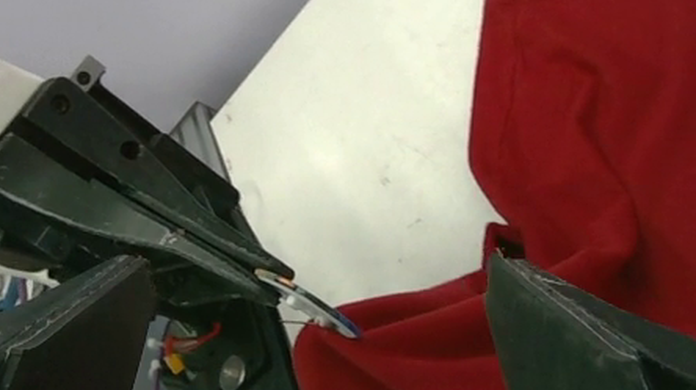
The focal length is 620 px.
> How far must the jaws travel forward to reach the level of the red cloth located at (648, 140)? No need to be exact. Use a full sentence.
The approach-axis offset between the TCP and the red cloth located at (648, 140) is 15 centimetres.
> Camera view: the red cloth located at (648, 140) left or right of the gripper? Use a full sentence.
Aligning the TCP with the red cloth located at (648, 140) requires a shift to the right.
